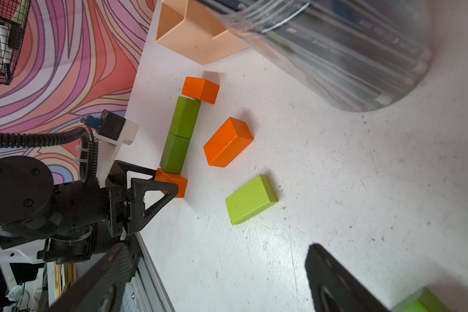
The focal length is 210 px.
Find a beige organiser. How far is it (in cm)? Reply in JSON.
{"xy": [190, 32], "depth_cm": 27.9}
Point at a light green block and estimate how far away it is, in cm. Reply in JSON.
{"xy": [253, 198], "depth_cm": 23.2}
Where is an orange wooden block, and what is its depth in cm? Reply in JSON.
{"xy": [177, 177], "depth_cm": 35.2}
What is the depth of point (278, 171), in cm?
23.1
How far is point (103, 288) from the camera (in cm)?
7.6
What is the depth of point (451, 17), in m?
0.151
